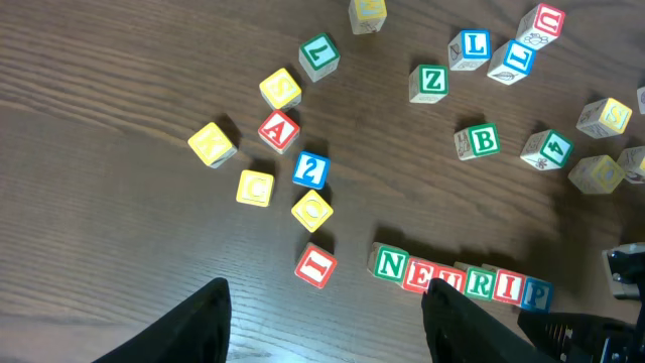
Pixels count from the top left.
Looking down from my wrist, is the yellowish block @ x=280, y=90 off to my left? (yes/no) yes
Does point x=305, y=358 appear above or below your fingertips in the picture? below
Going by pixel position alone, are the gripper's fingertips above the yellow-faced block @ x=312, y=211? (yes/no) no
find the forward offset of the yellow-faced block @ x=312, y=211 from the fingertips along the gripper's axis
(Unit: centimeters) roughly 19.3 cm
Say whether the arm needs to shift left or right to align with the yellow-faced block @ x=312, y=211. left
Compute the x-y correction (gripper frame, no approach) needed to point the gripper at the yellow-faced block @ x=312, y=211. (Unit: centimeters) left 1.1 cm, down 8.8 cm
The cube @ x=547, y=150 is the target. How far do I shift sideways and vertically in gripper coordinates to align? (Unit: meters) right 0.228 m, down 0.045 m
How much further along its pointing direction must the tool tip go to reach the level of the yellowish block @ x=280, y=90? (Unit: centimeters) roughly 24.7 cm
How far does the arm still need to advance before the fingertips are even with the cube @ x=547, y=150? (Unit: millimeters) roughly 242 mm
